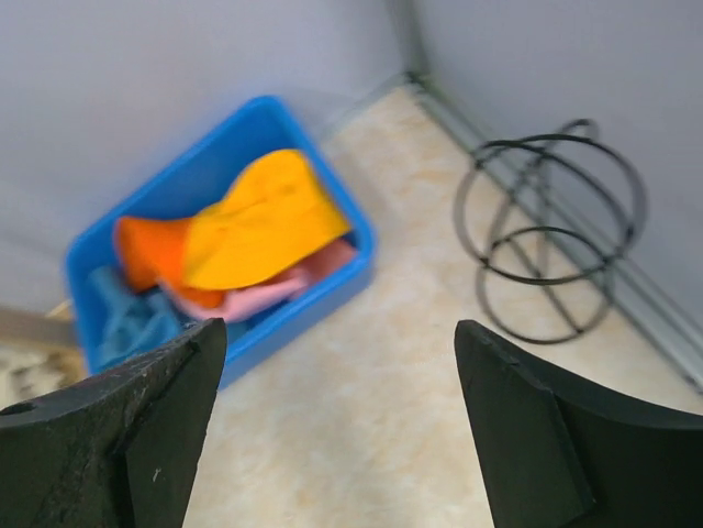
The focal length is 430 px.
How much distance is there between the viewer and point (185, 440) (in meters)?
0.11

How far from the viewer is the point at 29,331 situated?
528mm

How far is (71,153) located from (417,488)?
1.908 ft

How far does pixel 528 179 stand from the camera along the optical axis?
1.823 ft

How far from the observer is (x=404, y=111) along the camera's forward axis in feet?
2.13

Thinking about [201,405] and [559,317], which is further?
[559,317]

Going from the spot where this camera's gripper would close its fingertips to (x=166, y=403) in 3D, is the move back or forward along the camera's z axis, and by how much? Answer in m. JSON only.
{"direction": "back", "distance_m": 0.049}

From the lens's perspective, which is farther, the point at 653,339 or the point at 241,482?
the point at 241,482

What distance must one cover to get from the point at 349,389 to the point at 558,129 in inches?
15.18

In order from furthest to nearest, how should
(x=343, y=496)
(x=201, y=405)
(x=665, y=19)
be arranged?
(x=343, y=496), (x=665, y=19), (x=201, y=405)

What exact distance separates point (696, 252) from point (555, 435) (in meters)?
0.42

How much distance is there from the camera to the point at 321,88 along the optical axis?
64.6 cm

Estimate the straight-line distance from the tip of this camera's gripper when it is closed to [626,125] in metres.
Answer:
0.35

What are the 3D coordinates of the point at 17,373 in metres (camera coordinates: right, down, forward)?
(-0.518, 0.164, 0.659)

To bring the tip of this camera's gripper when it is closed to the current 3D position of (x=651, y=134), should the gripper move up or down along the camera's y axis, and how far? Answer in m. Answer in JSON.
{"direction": "up", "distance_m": 0.128}

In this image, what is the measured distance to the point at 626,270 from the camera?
0.48 metres

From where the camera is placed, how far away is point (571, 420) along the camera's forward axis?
0.244 ft

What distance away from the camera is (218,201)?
0.66m

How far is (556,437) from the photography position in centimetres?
8.0

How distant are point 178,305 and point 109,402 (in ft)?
1.76

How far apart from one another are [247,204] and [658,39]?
1.405 ft

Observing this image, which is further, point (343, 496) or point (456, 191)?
point (456, 191)

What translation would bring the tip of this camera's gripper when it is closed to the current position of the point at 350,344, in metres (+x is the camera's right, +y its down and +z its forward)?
(0.003, 0.080, 0.411)

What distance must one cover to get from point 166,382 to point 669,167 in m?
0.41

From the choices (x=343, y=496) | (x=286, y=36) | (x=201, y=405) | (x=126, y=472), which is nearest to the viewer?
(x=126, y=472)

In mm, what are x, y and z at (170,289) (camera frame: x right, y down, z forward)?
(-246, 30, 584)

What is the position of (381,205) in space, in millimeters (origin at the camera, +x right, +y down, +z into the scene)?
(43, -88, 610)
